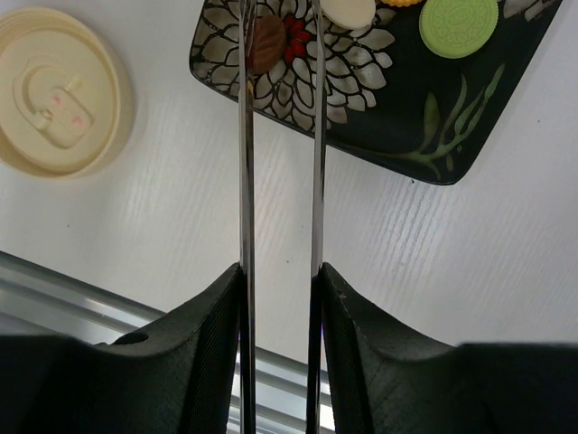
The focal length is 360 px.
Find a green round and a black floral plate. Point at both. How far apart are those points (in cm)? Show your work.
Green round: pixel (459, 23), depth ≈ 21.2 cm
Black floral plate: pixel (397, 136), depth ≈ 22.9 cm
Gap in the image plane ≈ 7.2 cm
Depth gap = 22.9 − 21.2 = 1.7 cm
Total distance = √(gap in the image plane² + depth gap²) = √(7.2² + 1.7²) = 7.4 cm
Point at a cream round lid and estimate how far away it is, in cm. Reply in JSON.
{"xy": [56, 90], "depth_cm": 25.6}
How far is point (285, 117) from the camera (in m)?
0.226
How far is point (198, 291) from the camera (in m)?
0.279
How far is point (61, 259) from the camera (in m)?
0.286
